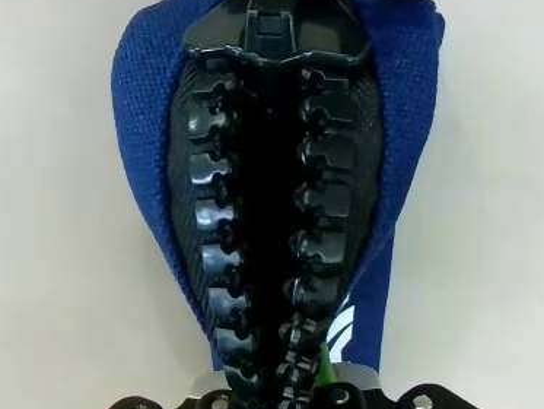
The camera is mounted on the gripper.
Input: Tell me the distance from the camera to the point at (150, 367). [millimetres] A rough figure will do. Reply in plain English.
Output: The point at (150, 367) sits 241 mm from the camera.
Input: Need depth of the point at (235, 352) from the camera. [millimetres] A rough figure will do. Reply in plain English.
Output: The distance from the camera to the point at (235, 352) is 94 mm.
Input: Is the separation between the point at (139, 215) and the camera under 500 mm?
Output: Yes
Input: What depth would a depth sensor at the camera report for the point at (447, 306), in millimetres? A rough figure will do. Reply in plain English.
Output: The z-distance from the camera to the point at (447, 306) is 212 mm.
